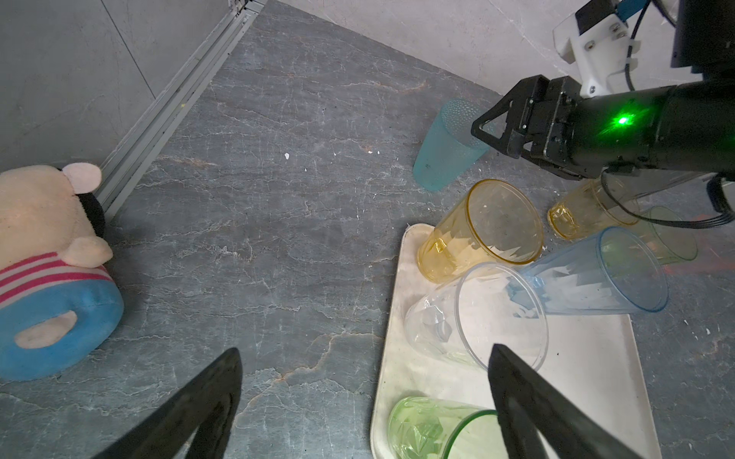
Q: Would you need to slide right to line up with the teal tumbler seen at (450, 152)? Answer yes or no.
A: yes
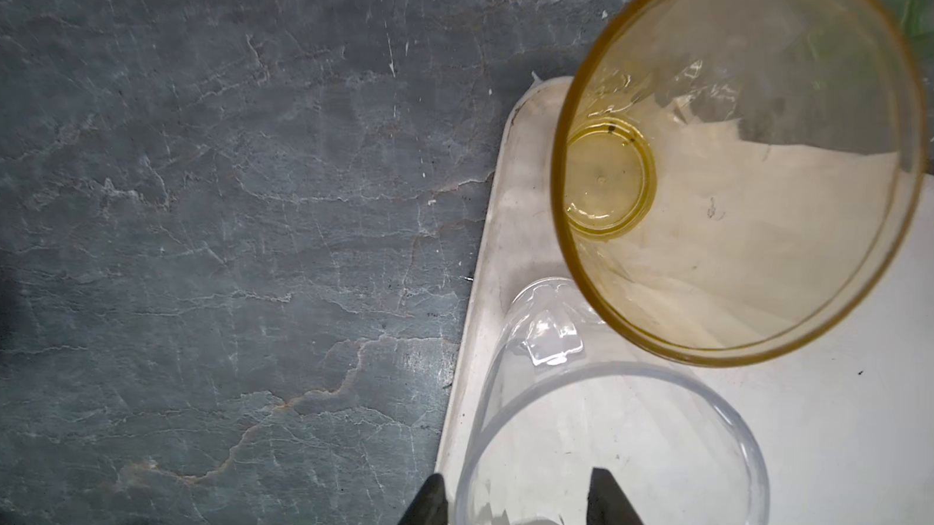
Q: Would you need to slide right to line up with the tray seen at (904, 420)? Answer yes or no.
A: yes
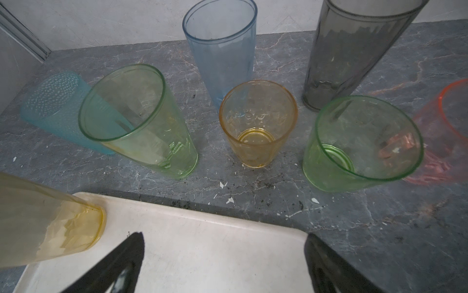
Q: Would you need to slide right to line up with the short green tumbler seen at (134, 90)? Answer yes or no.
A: no
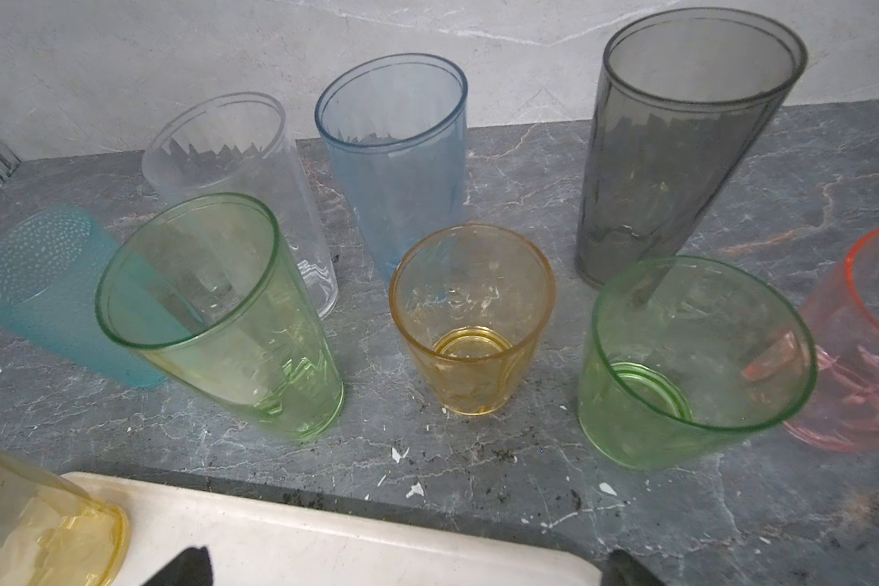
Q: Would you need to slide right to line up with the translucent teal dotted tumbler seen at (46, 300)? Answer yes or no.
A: no
